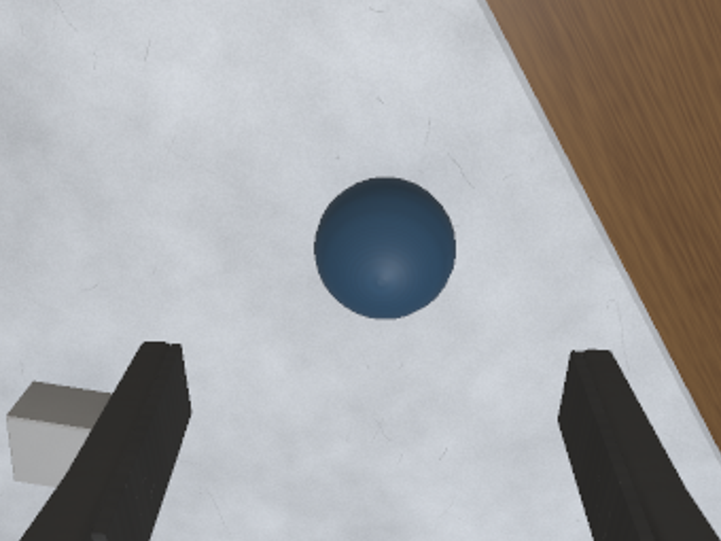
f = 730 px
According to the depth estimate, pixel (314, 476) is 10.8 inches from the camera.
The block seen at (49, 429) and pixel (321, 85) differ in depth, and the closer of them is pixel (321, 85).
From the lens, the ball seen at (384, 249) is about 7.3 inches away.
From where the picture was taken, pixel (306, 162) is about 8.5 inches away.
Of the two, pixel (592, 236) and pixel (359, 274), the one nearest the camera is pixel (359, 274).
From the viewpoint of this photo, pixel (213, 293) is 9.4 inches away.
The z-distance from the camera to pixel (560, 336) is 9.4 inches.
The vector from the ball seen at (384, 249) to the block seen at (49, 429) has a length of 5.4 inches.
